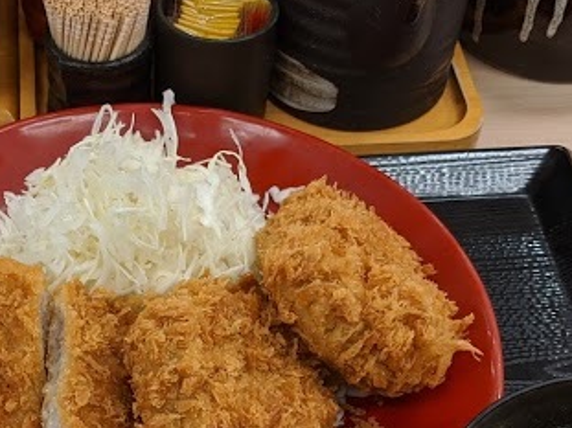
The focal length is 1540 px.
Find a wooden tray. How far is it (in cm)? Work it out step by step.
Position in the image: (387, 140)
Edge pixels: (22, 81), (482, 125)
Apparent span = √((482 − 22)² + (125 − 81)²) = 462 px
Physical span ≈ 19.0 cm
Distance from the camera = focal length × physical span ÷ apparent span = 1540 × 19.0 ÷ 462 = 63.3 cm
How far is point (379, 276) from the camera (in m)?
0.50
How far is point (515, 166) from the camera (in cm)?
60.5
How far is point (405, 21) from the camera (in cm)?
57.3
